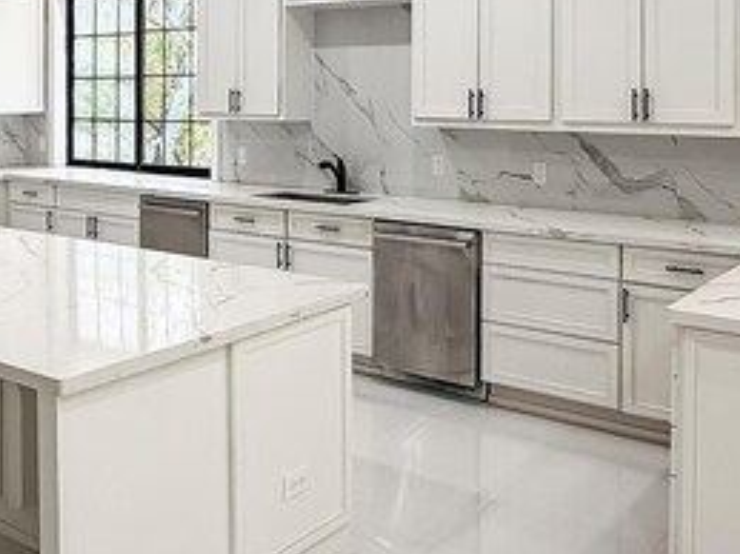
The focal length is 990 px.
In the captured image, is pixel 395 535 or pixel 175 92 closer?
pixel 395 535

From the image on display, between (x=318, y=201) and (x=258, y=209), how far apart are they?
1.04 ft

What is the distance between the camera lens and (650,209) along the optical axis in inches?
181

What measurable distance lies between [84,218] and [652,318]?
352 centimetres

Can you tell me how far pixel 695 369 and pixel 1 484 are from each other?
6.93 ft

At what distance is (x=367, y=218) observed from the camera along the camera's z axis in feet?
15.5

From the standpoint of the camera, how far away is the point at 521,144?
193 inches

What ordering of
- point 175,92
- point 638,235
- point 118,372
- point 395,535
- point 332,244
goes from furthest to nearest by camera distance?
point 175,92 > point 332,244 > point 638,235 > point 395,535 > point 118,372

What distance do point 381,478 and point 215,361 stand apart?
1431 mm

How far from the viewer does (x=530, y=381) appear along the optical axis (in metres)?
4.45

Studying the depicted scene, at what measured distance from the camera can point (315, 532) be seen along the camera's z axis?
9.68ft

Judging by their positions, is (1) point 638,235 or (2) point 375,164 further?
(2) point 375,164

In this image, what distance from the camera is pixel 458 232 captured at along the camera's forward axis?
448cm

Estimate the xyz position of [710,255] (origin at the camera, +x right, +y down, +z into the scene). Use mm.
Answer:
(1278, -101, 3919)

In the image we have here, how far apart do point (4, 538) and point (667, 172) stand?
123 inches

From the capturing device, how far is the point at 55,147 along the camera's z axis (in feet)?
22.7

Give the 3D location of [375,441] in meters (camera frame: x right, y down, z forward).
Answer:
(0.01, 0.65, 4.14)

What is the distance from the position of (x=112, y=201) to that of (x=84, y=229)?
0.32 metres

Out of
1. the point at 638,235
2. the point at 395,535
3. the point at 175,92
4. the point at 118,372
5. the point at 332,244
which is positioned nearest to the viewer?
the point at 118,372

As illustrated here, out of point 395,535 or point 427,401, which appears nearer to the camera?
point 395,535

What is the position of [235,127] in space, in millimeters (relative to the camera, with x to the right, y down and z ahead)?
(-825, -922, 5916)

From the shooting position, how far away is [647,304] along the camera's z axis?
4.06 metres

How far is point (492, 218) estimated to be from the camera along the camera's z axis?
177 inches
